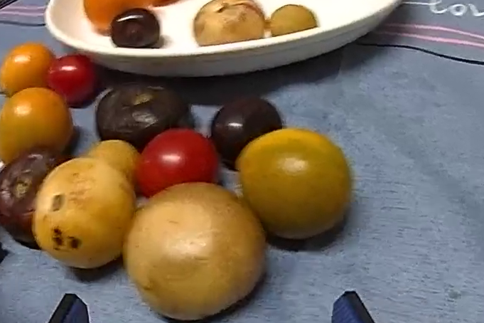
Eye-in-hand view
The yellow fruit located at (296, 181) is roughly 4 cm across.
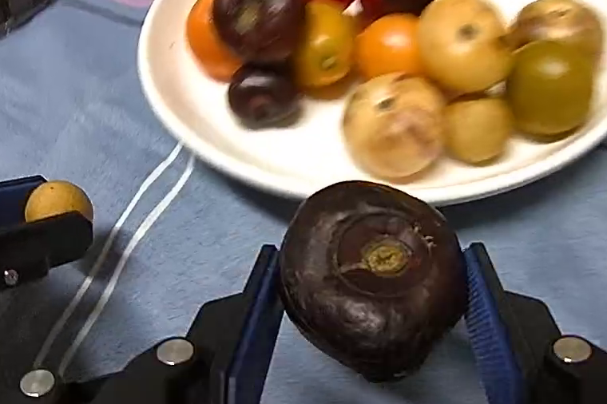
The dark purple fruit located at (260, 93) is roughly 3 cm across.
